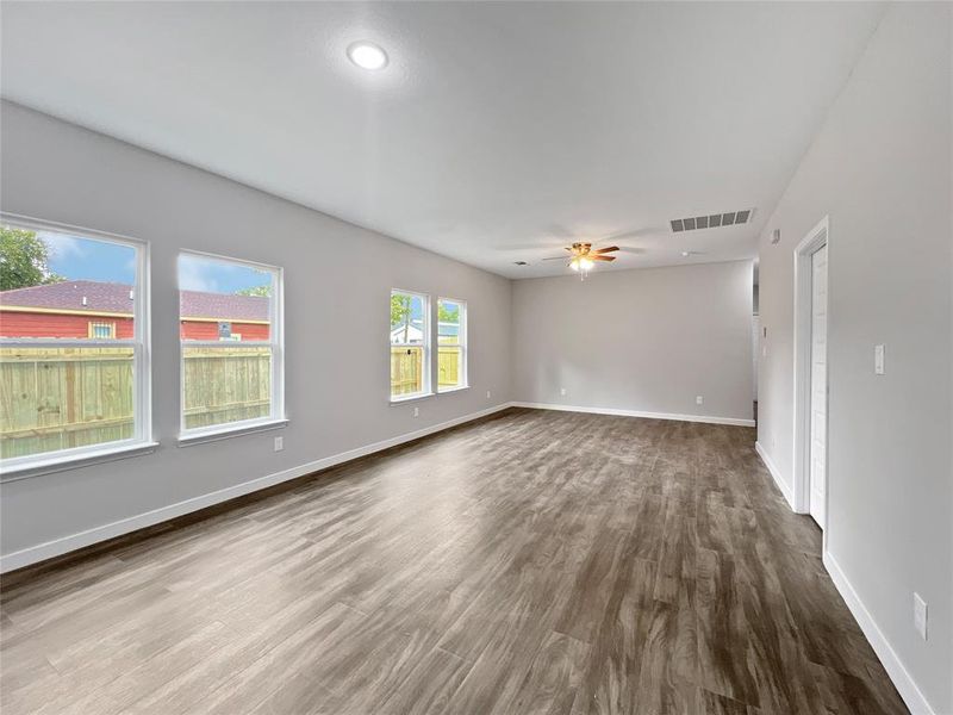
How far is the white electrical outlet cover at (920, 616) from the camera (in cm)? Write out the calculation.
Endpoints: (920, 595), (921, 637)
Physical size ≈ 14.6 cm
Size in pixels = sqrt((921 - 920)^2 + (637 - 595)^2) = 42 px
Focal length ≈ 390 px
Distance from the camera = focal length * physical size / size in pixels = 390 * 14.6 / 42 = 135.6 cm
